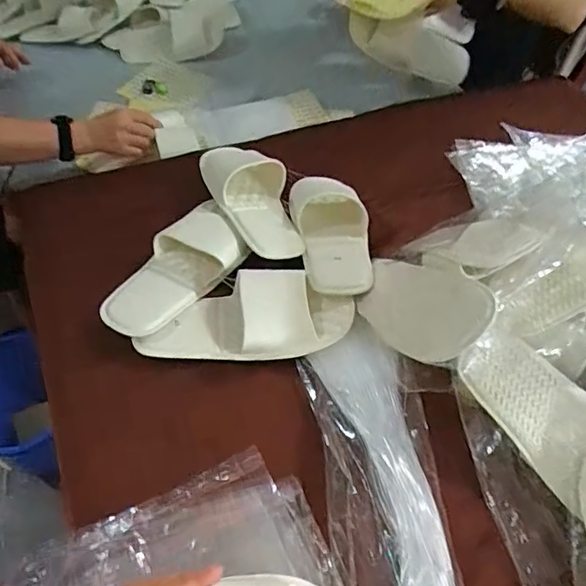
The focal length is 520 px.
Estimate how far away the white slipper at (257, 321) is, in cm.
65.4
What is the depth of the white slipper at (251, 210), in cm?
75.7
